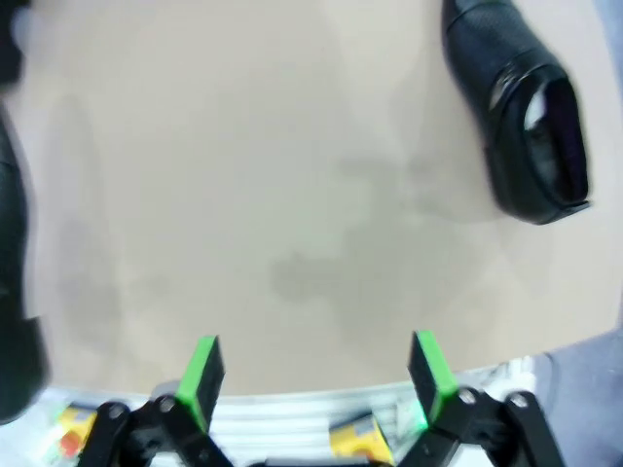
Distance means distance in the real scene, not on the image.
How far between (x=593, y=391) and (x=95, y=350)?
6.908ft

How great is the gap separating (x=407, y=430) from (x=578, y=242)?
36.7 centimetres

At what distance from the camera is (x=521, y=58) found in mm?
220

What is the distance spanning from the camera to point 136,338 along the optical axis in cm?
33.5

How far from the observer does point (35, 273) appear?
0.326 meters

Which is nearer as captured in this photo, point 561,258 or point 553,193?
point 553,193

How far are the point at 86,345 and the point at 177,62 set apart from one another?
32.4 cm

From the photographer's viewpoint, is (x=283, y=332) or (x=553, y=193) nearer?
(x=553, y=193)

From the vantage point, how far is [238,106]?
30.3cm

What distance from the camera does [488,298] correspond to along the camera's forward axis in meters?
0.328

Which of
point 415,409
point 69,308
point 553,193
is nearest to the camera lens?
point 553,193

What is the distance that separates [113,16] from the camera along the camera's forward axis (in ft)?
0.937

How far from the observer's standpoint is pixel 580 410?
133.3 centimetres

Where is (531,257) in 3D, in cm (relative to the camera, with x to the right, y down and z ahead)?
(23.1, 1.8, 32.2)

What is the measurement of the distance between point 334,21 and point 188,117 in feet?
0.542

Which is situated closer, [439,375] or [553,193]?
[439,375]

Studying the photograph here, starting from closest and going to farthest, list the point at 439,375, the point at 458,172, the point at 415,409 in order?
the point at 439,375, the point at 458,172, the point at 415,409

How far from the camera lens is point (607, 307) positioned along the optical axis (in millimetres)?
331

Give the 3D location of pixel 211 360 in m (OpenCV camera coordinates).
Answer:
(-0.037, 0.044, 0.121)

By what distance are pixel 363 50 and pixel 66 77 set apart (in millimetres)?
320

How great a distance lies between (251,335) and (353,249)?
0.423 feet

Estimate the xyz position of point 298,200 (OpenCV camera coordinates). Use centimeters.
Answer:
(-1.2, -3.5, 31.5)

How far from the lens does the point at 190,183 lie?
31.3cm
